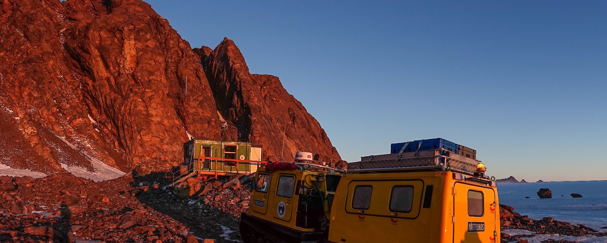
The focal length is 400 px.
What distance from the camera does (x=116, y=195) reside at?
21.1m

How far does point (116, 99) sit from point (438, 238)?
44241 millimetres

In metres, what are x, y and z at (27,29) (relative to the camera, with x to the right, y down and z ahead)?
(-30.26, -10.12, 44.00)

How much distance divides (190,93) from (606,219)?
169 feet

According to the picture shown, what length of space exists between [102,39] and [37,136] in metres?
16.0

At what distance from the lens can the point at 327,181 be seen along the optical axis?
975 cm

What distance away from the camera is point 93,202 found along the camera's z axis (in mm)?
15977

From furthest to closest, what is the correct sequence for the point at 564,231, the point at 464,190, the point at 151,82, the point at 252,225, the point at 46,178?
the point at 151,82 → the point at 564,231 → the point at 46,178 → the point at 252,225 → the point at 464,190

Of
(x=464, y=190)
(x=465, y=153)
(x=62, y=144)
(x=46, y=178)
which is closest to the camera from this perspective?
(x=464, y=190)

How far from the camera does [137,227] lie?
1174 centimetres

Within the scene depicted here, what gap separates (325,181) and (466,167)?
134 inches

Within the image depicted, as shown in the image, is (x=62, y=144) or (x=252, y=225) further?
(x=62, y=144)

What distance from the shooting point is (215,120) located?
176ft

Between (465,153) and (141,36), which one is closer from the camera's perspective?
(465,153)

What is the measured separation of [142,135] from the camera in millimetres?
42344

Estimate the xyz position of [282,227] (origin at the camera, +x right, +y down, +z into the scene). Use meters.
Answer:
(-0.49, 2.49, 9.45)

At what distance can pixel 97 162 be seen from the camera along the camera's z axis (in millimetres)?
36688

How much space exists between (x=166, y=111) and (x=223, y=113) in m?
15.6

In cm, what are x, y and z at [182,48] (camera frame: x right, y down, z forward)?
(-1703, -1026, 5644)

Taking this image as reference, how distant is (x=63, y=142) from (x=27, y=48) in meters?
14.0

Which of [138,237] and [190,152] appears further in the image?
[190,152]

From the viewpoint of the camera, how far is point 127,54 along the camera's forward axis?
46281mm

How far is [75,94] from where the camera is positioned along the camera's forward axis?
4325cm
